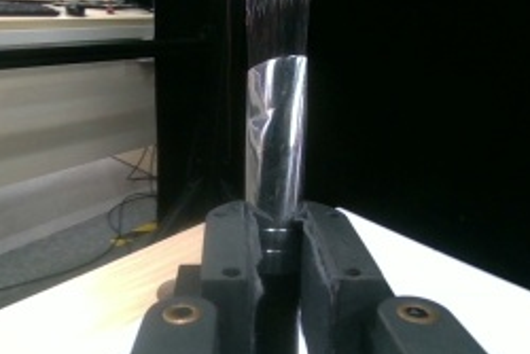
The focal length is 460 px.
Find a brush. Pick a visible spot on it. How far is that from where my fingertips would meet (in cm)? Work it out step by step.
Where the fingertips would meet: at (268, 243), depth ≈ 11.4 cm
Brush: at (276, 1), depth ≈ 8.4 cm
Ahead = object depth − fingertip depth = 8.4 − 11.4 = -3.0 cm
Right of the fingertips ≈ -0.1 cm
Down from the fingertips ≈ -4.6 cm
Distance = √(ahead² + right² + down²) = √((-3.0)² + (-0.1)² + (-4.6)²) = 5.5 cm
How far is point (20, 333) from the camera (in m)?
0.370
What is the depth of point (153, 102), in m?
1.794
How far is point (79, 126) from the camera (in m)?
1.571
